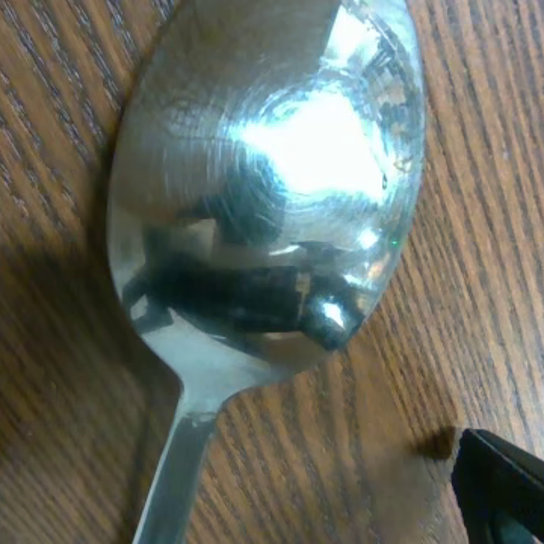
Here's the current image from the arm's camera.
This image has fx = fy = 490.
Q1. What is the lateral distance, with direction, from the gripper tips to the metal spoon at pixel (259, 166) (cm)? Answer in JSON. Count right as positive.
A1. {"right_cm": 0.6}

Q2. wrist cam says up or down from the gripper axis for the metal spoon at pixel (259, 166)? Answer in JSON.
A2. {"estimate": "up"}

Q3. Give the depth of the metal spoon at pixel (259, 166) relative to the camera. I need it in cm. Answer in JSON.
A3. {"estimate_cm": 7.1}

